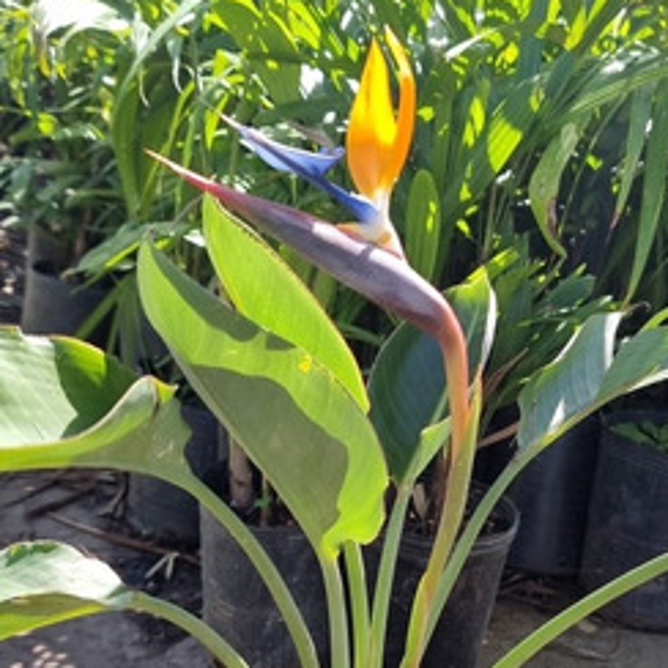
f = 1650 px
The green leaf at [275, 406] is at a depth of 80.9 cm.
The orange petal at [381, 121] is at a depth of 76.6 cm.
The length of the orange petal at [381, 121] is about 7.6 cm.
In reality, the orange petal at [381, 121] is 2.8 cm wide.
